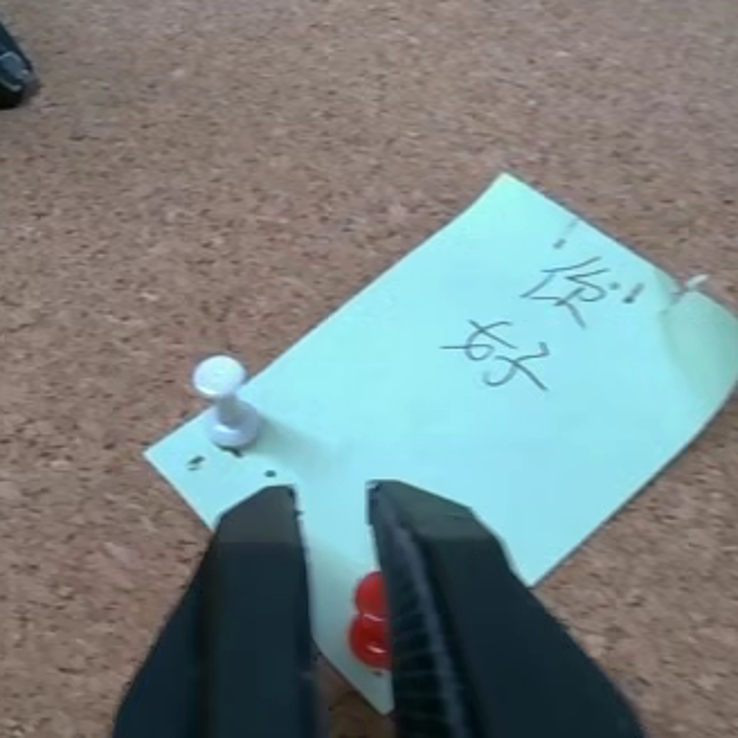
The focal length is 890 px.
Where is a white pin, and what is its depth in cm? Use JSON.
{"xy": [235, 424], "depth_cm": 12.5}
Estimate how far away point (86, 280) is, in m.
0.150
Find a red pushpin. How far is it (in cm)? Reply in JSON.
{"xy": [363, 624], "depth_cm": 10.7}
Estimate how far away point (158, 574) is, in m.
0.118
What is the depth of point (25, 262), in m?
0.154
